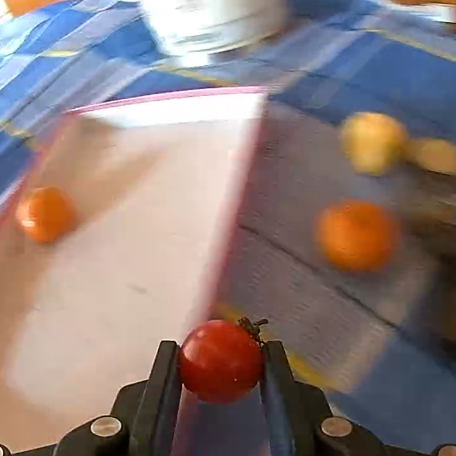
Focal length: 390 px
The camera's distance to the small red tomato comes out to 0.11 metres.
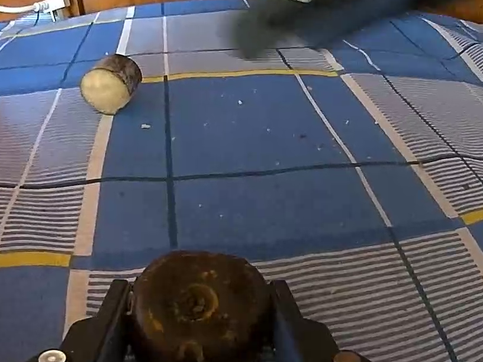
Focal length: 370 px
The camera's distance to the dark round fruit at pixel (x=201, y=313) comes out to 0.10 metres.
